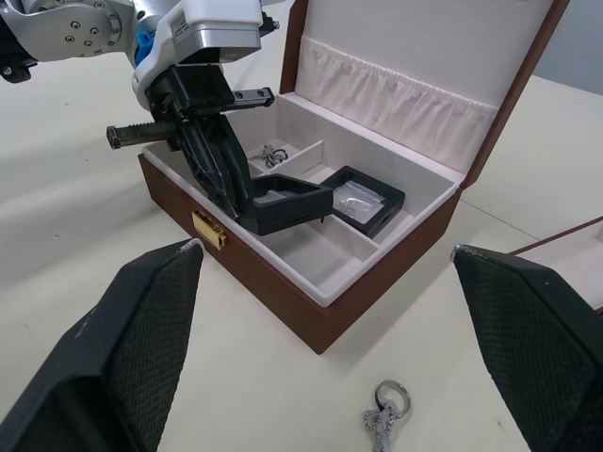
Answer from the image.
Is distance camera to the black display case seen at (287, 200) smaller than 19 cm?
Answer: No.
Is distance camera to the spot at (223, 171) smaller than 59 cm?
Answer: Yes.
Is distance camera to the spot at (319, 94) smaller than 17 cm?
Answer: No.
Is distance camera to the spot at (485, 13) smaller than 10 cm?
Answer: No.
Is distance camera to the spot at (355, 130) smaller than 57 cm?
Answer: Yes.
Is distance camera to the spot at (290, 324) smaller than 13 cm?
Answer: No.
